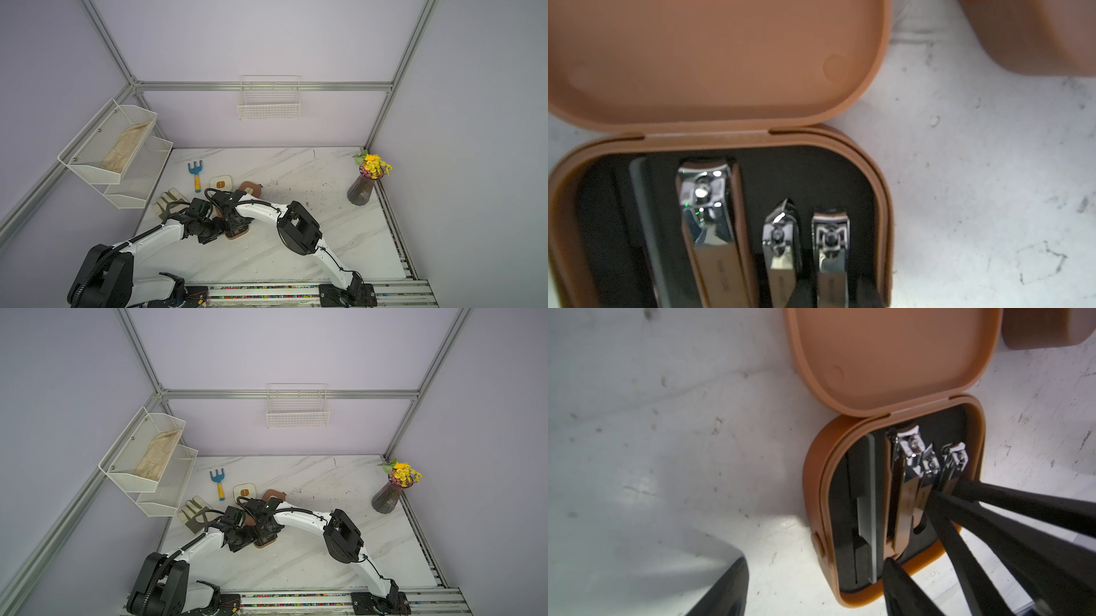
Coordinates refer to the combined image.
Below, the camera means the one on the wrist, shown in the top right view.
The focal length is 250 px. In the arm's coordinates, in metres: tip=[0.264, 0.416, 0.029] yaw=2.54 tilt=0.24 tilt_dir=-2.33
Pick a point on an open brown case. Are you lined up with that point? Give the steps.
Open brown case: at (555, 223)
Spot straight below the gripper: (834, 293)
Gap right in the image ≈ -0.086 m
Gap up in the image ≈ 0.034 m
Image right, in the arm's axes = (cos(yaw), sin(yaw)) = (cos(2.54), sin(2.54)) = (-0.824, 0.566)
Image up, in the arm's axes = (-sin(yaw), cos(yaw)) = (-0.566, -0.824)
Move = gap right × image right + gap up × image up = -0.086 × (-0.824, 0.566) + 0.034 × (-0.566, -0.824) = (0.052, -0.077) m
Target = tip + move = (0.264, 0.416) + (0.052, -0.077) = (0.316, 0.339) m
Length of the move = √(0.052² + (-0.077)²) = 0.093 m
Lined up (within 0.02 m)? 0.093 ≥ 0.02, so no
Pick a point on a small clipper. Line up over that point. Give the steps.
Small clipper: at (830, 243)
Spot straight below the gripper: (834, 293)
Gap right in the image ≈ -0.002 m
Gap up in the image ≈ 0.024 m
Image right, in the arm's axes = (cos(yaw), sin(yaw)) = (cos(2.54), sin(2.54)) = (-0.824, 0.566)
Image up, in the arm's axes = (-sin(yaw), cos(yaw)) = (-0.566, -0.824)
Move = gap right × image right + gap up × image up = -0.002 × (-0.824, 0.566) + 0.024 × (-0.566, -0.824) = (-0.012, -0.021) m
Target = tip + move = (0.264, 0.416) + (-0.012, -0.021) = (0.252, 0.395) m
Length of the move = √((-0.012)² + (-0.021)²) = 0.024 m
Lined up already (within 0.02 m)? 0.024 ≥ 0.02, so no
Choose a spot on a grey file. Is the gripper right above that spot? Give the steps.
Grey file: at (653, 243)
Spot straight below the gripper: (834, 293)
Gap right in the image ≈ -0.062 m
Gap up in the image ≈ 0.024 m
Image right, in the arm's axes = (cos(yaw), sin(yaw)) = (cos(2.54), sin(2.54)) = (-0.824, 0.566)
Image up, in the arm's axes = (-sin(yaw), cos(yaw)) = (-0.566, -0.824)
Move = gap right × image right + gap up × image up = -0.062 × (-0.824, 0.566) + 0.024 × (-0.566, -0.824) = (0.038, -0.055) m
Target = tip + move = (0.264, 0.416) + (0.038, -0.055) = (0.302, 0.361) m
Length of the move = √(0.038² + (-0.055)²) = 0.067 m
Lined up (within 0.02 m)? 0.067 ≥ 0.02, so no
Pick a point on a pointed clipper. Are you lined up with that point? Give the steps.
Pointed clipper: at (781, 243)
Spot straight below the gripper: (834, 293)
Gap right in the image ≈ -0.019 m
Gap up in the image ≈ 0.024 m
Image right, in the arm's axes = (cos(yaw), sin(yaw)) = (cos(2.54), sin(2.54)) = (-0.824, 0.566)
Image up, in the arm's axes = (-sin(yaw), cos(yaw)) = (-0.566, -0.824)
Move = gap right × image right + gap up × image up = -0.019 × (-0.824, 0.566) + 0.024 × (-0.566, -0.824) = (0.002, -0.031) m
Target = tip + move = (0.264, 0.416) + (0.002, -0.031) = (0.266, 0.385) m
Length of the move = √(0.002² + (-0.031)²) = 0.031 m
Lined up (within 0.02 m)? 0.031 ≥ 0.02, so no
